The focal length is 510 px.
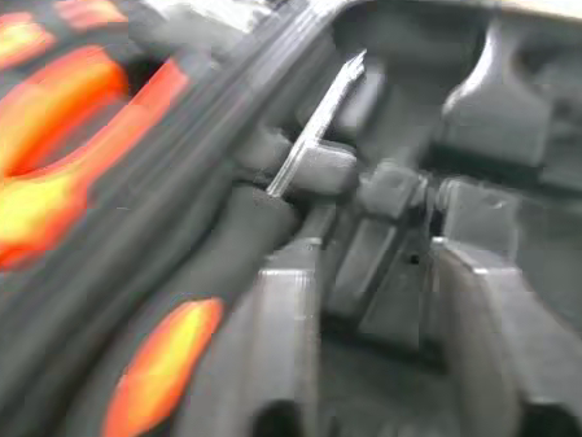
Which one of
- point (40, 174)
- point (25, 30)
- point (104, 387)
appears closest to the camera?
point (104, 387)

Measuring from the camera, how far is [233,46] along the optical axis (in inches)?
7.20

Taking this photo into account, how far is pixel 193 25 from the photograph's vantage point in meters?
0.197

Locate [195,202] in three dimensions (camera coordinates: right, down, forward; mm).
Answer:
(-24, -4, 132)

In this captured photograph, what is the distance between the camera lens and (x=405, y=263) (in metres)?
0.125

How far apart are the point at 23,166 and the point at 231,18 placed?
0.096m

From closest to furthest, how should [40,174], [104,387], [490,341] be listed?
[490,341] → [104,387] → [40,174]

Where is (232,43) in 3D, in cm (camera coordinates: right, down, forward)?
(-2.0, -6.2, 18.4)

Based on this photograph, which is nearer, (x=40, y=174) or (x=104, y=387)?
(x=104, y=387)

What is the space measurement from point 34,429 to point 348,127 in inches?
4.42

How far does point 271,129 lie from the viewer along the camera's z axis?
15.5 centimetres

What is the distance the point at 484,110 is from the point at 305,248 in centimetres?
8.4

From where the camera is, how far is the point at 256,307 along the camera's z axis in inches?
2.91

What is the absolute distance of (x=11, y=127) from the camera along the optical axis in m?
0.152

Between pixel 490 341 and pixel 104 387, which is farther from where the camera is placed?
pixel 104 387

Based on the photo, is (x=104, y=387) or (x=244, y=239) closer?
(x=104, y=387)

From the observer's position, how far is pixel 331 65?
18.3 centimetres

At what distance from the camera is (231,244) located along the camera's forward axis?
0.400 feet

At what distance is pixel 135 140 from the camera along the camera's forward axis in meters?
0.144

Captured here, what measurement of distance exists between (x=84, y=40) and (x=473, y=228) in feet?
0.499

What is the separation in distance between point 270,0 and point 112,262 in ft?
0.457

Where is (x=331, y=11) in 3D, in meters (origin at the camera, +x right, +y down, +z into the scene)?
(0.015, -0.080, 0.197)

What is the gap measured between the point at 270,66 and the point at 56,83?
0.219 ft
